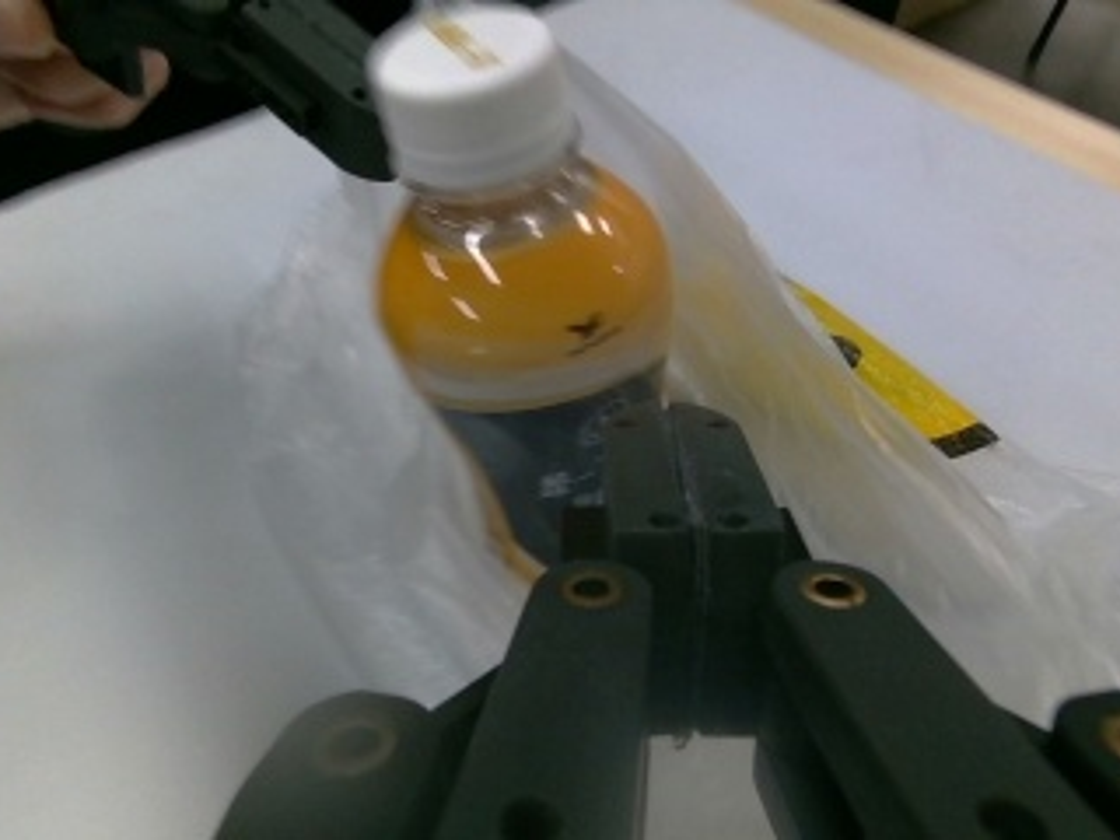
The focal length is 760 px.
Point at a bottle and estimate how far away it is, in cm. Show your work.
Pixel: (523, 292)
Endpoints: (394, 339), (640, 200)
Apparent size = sqrt((640 - 394)^2 + (339 - 200)^2) = 283 px
Physical size: about 5.3 cm
Depth = focal length * physical size / apparent size = 760 * 5.3 / 283 = 14.2 cm
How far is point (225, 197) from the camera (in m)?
0.411
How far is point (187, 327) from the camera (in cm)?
34.4
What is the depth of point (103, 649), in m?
0.244
